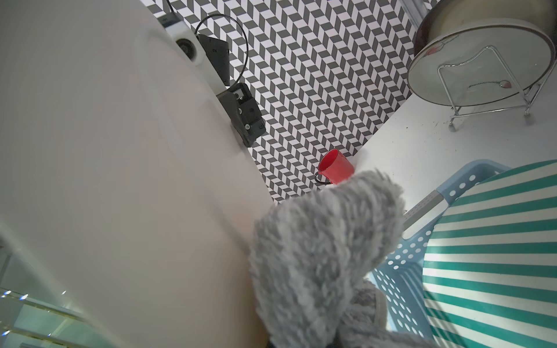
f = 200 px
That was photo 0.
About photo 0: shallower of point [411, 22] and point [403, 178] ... Point [403, 178].
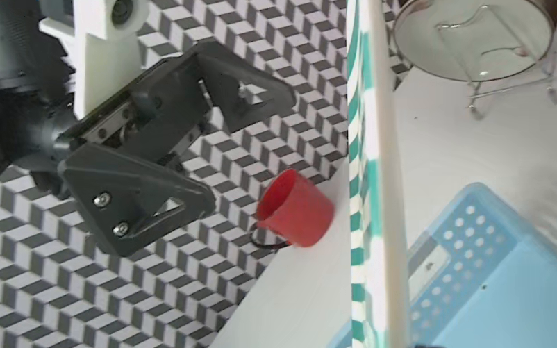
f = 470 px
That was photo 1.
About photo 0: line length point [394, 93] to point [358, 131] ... 15.8 cm.
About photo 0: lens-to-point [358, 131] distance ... 72.3 cm.
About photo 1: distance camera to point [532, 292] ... 38.0 cm.
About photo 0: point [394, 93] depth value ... 67.0 cm.
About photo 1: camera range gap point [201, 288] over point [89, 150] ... 56.1 cm.
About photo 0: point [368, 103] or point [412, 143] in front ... Point [412, 143].
